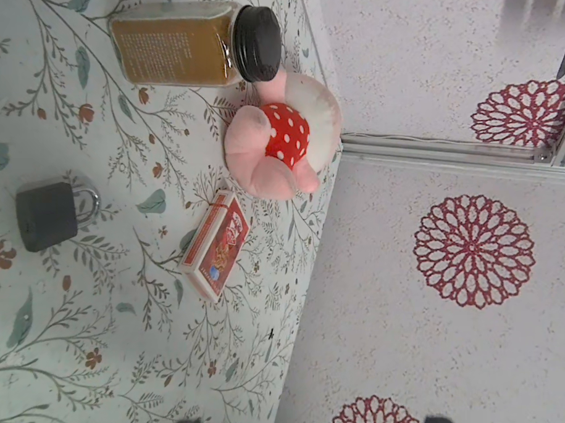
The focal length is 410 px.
<question>If I pad the canvas so the matte black padlock at <54, 209> ends up centred, which side needs no padding, right or left?</question>
<answer>Right.</answer>
<question>Compared with the spot now at the image centre, does the matte black padlock at <54, 209> slip out of the picture earlier or later when the camera turns left?</question>
<answer>Later.</answer>
<question>After spinning the image a full circle, would the spice jar at <197, 44> lie right or left of centre?</question>
<answer>Left.</answer>
<question>I want a half-size crop that includes the spice jar at <197, 44>. Which half do I discard, right or left?</question>
<answer>Right.</answer>
